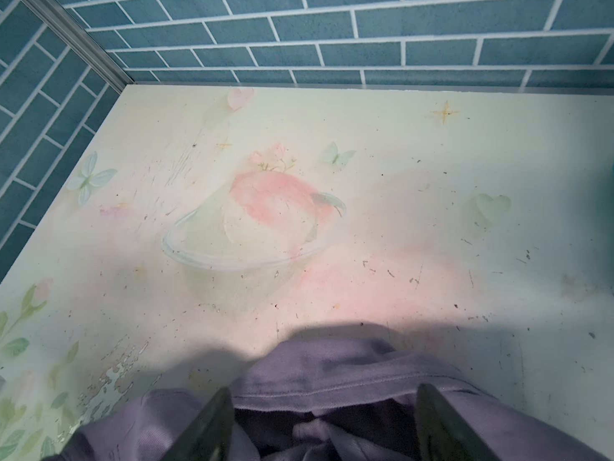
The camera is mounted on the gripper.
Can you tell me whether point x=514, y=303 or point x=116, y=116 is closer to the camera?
Point x=514, y=303

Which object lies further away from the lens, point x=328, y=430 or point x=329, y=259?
Point x=329, y=259

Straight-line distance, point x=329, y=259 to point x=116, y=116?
55.8 cm

